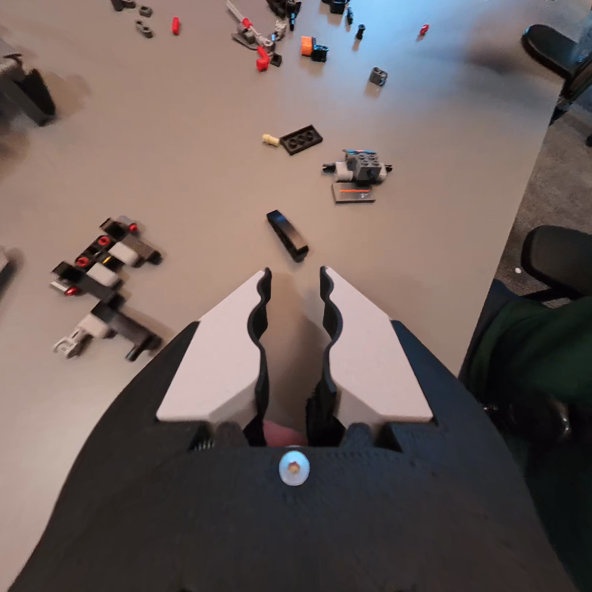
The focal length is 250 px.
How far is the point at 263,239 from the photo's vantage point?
0.170 m

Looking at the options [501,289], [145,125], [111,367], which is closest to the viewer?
[111,367]

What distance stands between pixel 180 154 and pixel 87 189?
0.063 meters

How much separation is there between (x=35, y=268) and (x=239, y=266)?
0.114 m

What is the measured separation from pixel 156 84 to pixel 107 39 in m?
0.056

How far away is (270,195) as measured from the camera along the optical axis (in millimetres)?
180

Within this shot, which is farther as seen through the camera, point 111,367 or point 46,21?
point 46,21

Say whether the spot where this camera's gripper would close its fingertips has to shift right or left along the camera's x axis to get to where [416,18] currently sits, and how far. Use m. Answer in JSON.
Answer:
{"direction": "right", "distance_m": 0.129}

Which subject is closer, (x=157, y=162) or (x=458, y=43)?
(x=157, y=162)

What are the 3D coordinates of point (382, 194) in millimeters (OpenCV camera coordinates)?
(68, -80, 196)

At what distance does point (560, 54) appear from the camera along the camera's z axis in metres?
0.279

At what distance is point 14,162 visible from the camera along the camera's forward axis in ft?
0.513

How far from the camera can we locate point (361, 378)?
72mm

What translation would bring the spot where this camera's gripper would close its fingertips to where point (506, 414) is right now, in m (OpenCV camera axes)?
(0.149, 0.099, 0.024)

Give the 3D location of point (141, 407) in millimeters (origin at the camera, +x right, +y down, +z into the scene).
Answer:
(-40, 29, 64)

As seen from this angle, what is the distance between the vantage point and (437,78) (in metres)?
0.244

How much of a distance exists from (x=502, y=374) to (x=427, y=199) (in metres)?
0.152

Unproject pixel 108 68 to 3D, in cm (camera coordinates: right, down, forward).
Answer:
(-14.1, -17.1, 18.6)

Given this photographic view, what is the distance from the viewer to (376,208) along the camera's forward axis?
0.628 ft

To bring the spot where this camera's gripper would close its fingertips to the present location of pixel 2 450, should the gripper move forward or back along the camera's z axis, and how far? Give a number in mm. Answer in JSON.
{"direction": "back", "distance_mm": 33}

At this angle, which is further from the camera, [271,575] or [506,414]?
[506,414]

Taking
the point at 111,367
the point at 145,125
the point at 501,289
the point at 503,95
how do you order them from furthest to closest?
the point at 501,289
the point at 503,95
the point at 145,125
the point at 111,367

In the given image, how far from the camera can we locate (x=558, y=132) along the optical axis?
140.4cm

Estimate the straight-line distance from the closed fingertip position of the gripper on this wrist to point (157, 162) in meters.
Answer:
0.125

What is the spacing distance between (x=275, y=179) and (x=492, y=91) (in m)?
0.255

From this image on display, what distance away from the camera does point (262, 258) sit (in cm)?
16.6

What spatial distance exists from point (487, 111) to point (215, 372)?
0.337 metres
